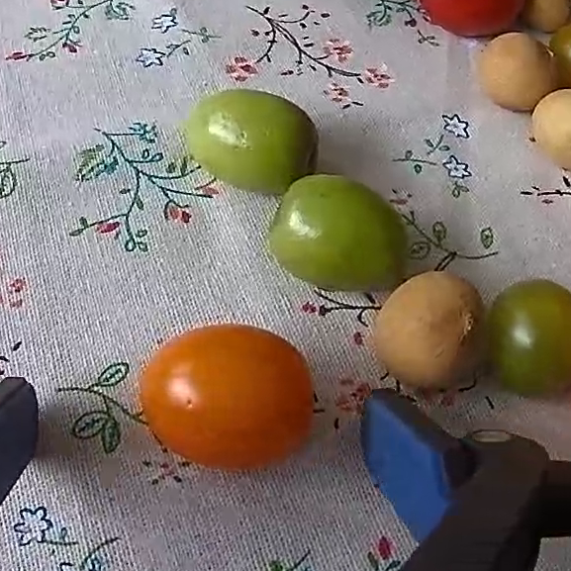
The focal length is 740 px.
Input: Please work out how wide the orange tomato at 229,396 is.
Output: 3.5 cm wide.
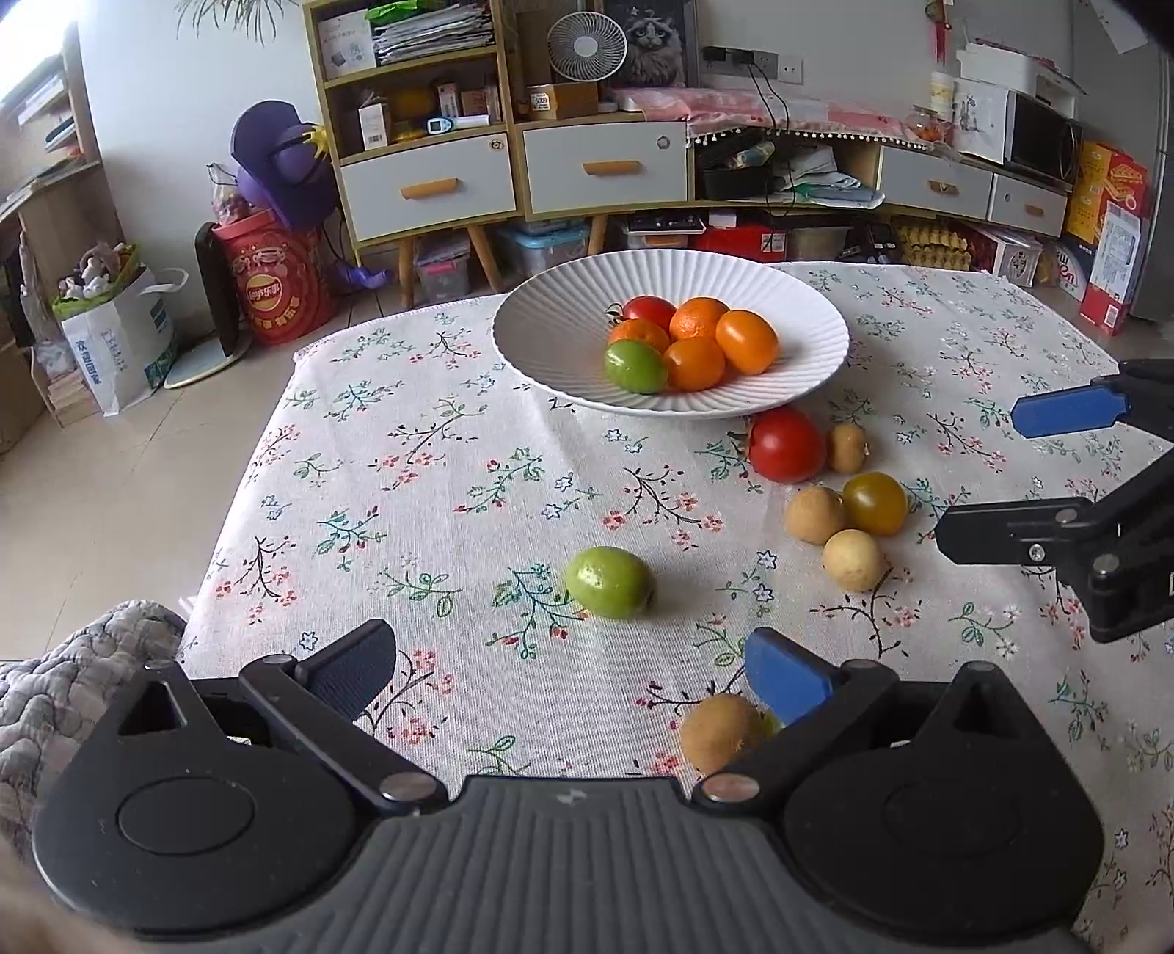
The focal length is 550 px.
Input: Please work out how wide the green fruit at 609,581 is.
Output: 3.3 cm wide.
